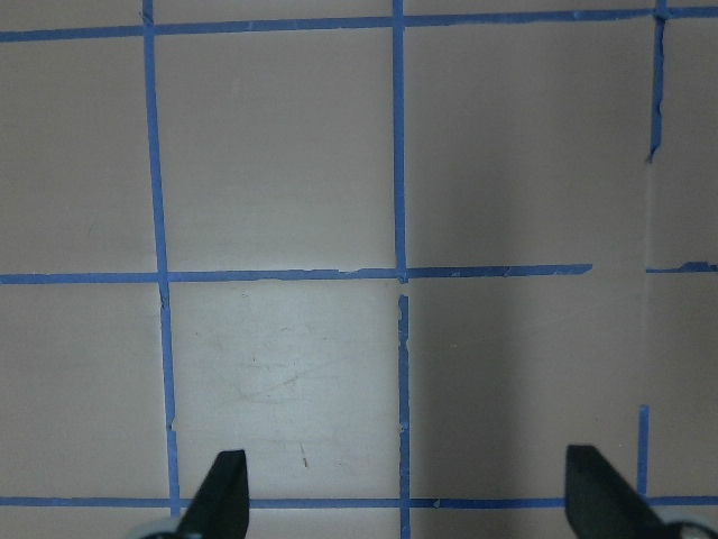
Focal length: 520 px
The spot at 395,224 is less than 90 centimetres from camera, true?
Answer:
Yes
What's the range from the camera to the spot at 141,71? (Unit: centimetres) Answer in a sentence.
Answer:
From where the picture was taken, the spot at 141,71 is about 50.2 centimetres away.
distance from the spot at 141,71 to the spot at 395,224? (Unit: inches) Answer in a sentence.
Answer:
The real-world distance between the spot at 141,71 and the spot at 395,224 is approximately 11.3 inches.
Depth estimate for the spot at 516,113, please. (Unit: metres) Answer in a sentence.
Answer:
The range from the camera to the spot at 516,113 is 0.495 metres.
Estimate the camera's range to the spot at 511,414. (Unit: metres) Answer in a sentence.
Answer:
The distance between the lens and the spot at 511,414 is 0.525 metres.
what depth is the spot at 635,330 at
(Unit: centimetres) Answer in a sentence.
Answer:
The z-distance from the camera to the spot at 635,330 is 51.2 centimetres.
